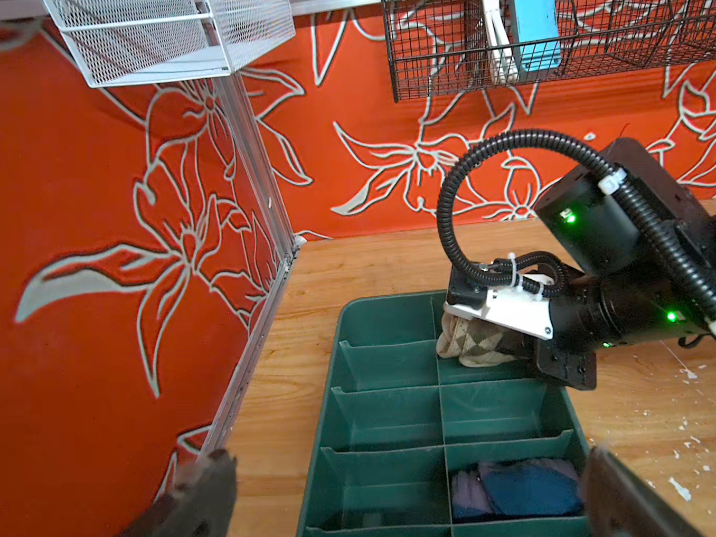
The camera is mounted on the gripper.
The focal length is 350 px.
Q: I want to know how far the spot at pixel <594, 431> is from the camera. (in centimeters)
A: 35.6 cm
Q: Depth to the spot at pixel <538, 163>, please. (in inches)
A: 25.3 in
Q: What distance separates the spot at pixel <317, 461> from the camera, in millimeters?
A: 327 mm
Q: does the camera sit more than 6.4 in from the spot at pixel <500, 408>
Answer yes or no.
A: yes
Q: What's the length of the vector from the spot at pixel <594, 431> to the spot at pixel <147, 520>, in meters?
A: 0.425 m
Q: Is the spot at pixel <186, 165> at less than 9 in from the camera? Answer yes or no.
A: no
